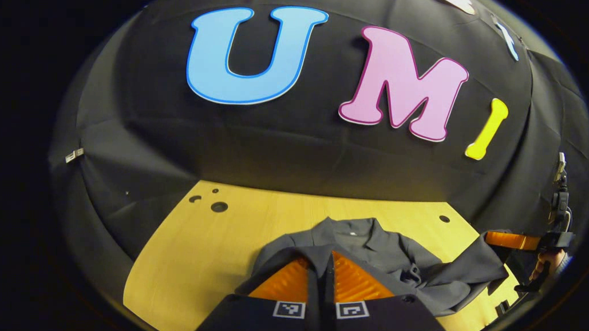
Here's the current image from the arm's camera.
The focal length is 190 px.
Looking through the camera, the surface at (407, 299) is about 5.3 cm away.
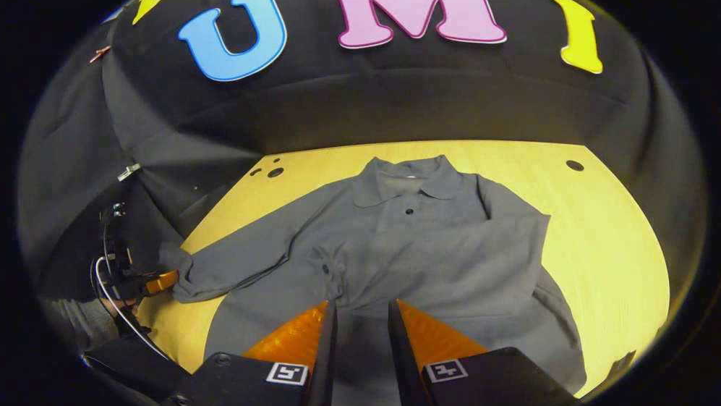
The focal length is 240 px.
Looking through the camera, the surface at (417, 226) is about 38.2 cm away.
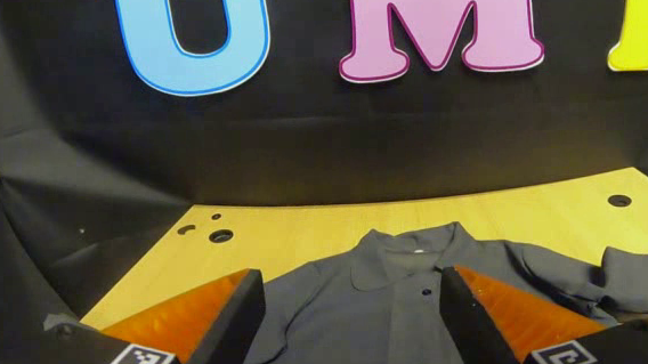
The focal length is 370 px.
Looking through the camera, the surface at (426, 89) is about 59.4 cm away.
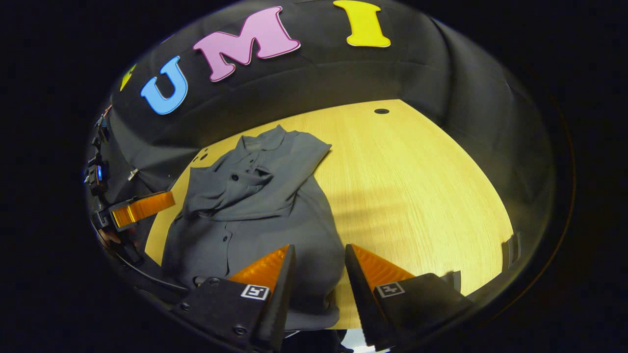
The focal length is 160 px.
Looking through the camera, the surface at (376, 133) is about 38.9 cm away.
